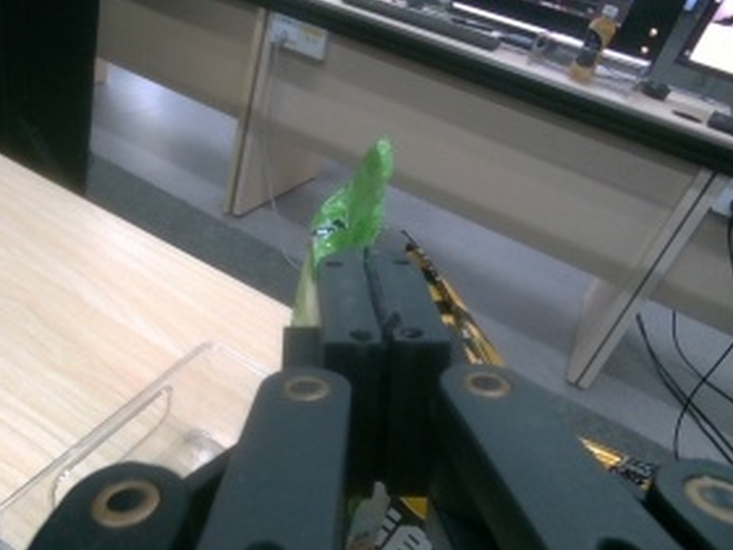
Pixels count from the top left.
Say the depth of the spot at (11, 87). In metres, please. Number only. 1.33
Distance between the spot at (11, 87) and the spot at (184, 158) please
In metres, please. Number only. 0.86
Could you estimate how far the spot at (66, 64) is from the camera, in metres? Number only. 1.27
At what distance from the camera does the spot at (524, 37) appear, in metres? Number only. 1.68
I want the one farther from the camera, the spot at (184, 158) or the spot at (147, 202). spot at (184, 158)
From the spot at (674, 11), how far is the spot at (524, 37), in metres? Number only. 0.37
